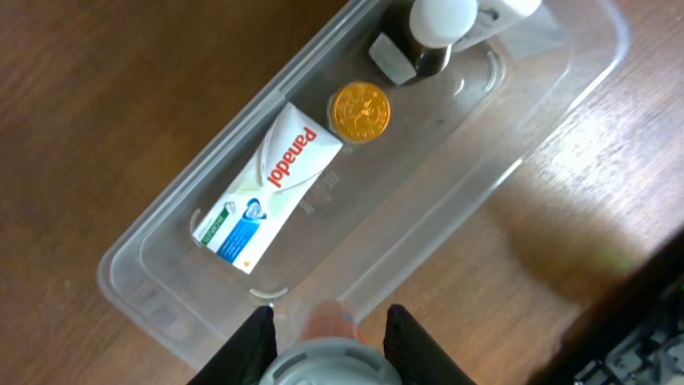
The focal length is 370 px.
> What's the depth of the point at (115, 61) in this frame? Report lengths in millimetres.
276 mm
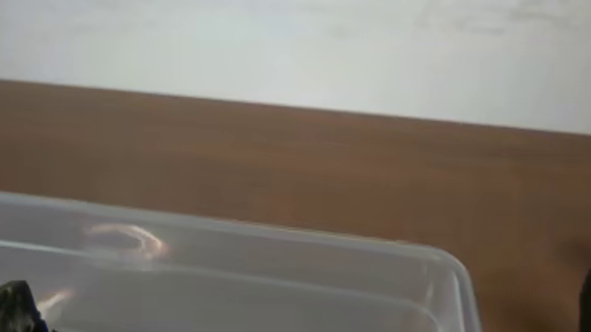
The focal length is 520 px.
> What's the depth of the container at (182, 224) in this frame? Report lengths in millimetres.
287 mm
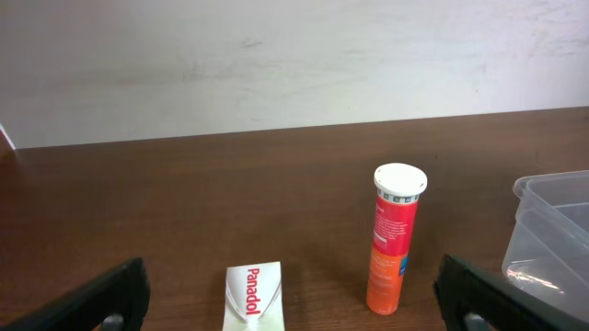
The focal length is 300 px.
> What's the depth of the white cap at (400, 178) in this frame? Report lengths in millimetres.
200 mm
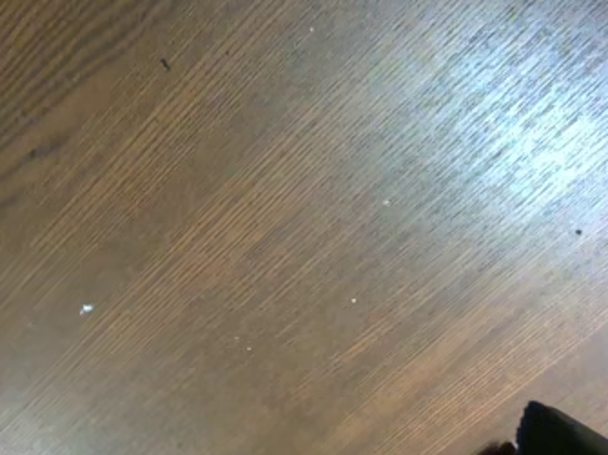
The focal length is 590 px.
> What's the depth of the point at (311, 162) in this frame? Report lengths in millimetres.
273 mm
